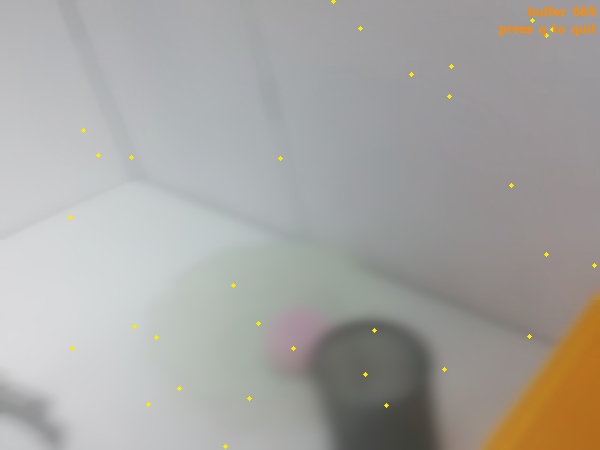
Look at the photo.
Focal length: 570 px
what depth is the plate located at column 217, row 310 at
The camera sees the plate located at column 217, row 310 at a depth of 59 centimeters.
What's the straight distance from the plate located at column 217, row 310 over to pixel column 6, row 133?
Between the plate located at column 217, row 310 and pixel column 6, row 133, the distance is 47 centimeters.
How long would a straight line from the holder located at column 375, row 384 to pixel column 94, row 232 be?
The distance from the holder located at column 375, row 384 to pixel column 94, row 232 is 54 centimeters.
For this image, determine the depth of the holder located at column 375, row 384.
The distance between the camera and the holder located at column 375, row 384 comes out to 42 centimeters.
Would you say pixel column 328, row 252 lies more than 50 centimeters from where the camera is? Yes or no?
yes
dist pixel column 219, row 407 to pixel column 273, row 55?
In the real scene, pixel column 219, row 407 and pixel column 273, row 55 are separated by 32 centimeters, point to point.
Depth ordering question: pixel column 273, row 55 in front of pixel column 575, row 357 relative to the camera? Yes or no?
no
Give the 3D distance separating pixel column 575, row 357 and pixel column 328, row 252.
As the crow flies, pixel column 575, row 357 to pixel column 328, row 252 is 30 centimeters.
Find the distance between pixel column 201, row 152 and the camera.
The photo places pixel column 201, row 152 at a depth of 73 centimeters.
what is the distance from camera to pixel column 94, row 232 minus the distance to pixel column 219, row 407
The extra depth of pixel column 94, row 232 over pixel column 219, row 407 is 32 centimeters.
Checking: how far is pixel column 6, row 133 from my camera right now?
From the lens, pixel column 6, row 133 is about 82 centimeters away.
